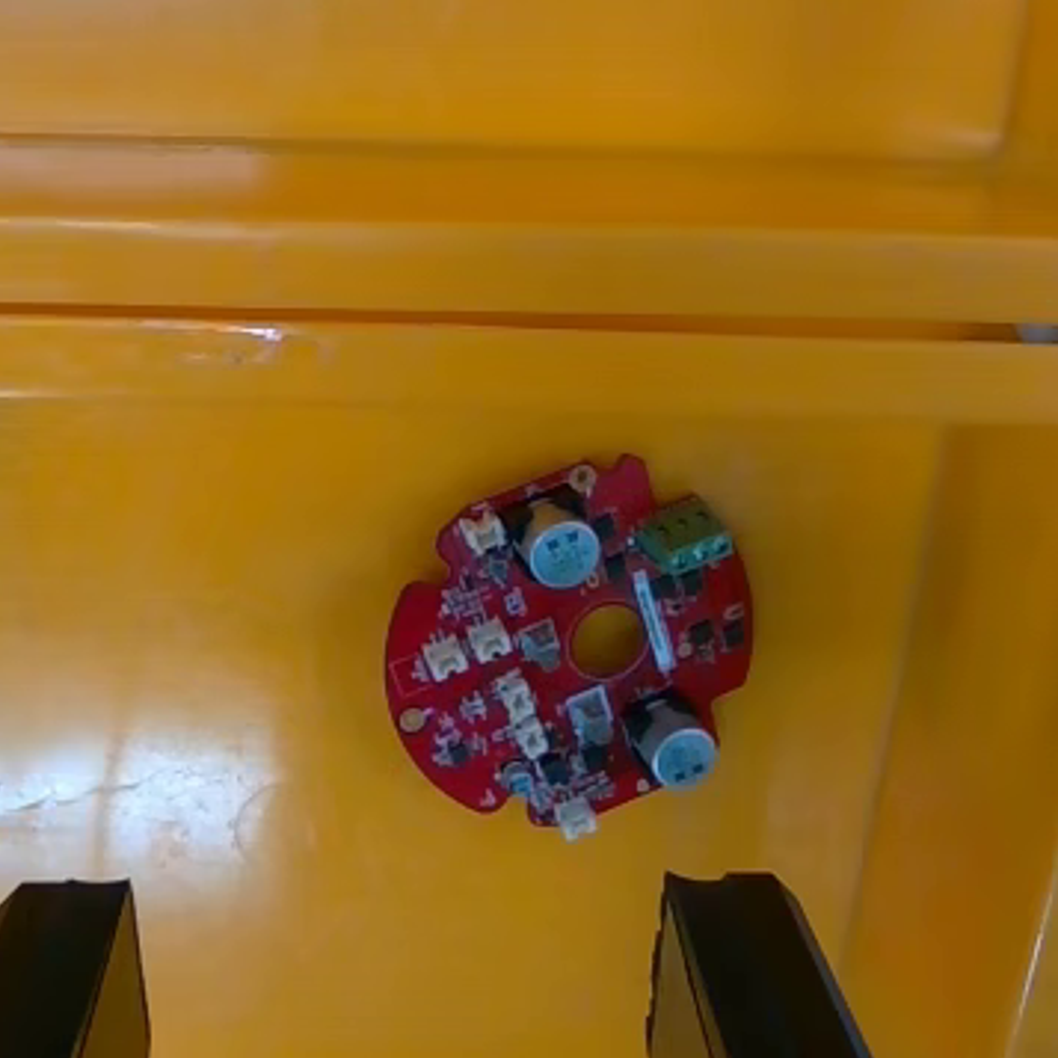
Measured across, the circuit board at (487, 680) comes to 9.1 centimetres.
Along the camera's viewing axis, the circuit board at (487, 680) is 27.1 centimetres out.
